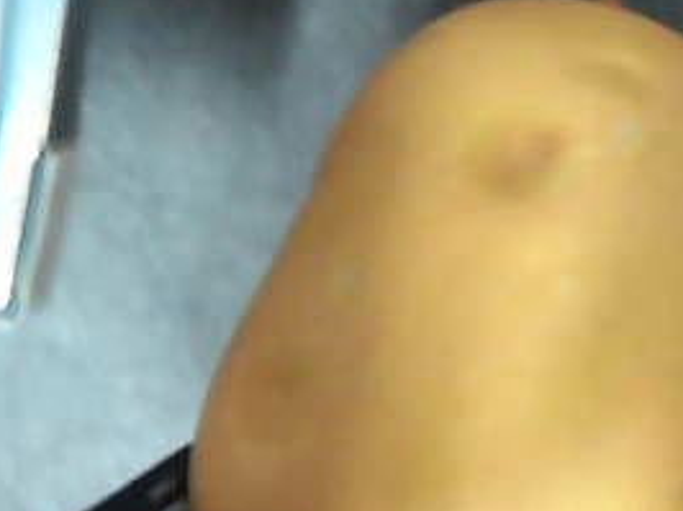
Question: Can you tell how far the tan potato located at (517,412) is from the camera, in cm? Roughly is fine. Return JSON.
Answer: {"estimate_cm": 9}

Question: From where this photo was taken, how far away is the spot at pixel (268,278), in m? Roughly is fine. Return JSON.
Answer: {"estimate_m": 0.11}

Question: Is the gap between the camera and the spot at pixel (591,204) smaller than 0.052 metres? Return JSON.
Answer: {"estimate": false}

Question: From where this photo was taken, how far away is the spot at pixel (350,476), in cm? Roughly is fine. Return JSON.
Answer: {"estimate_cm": 10}

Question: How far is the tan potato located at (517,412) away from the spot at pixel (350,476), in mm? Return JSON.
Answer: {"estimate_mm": 15}

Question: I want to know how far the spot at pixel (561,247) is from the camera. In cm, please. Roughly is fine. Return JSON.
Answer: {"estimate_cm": 9}

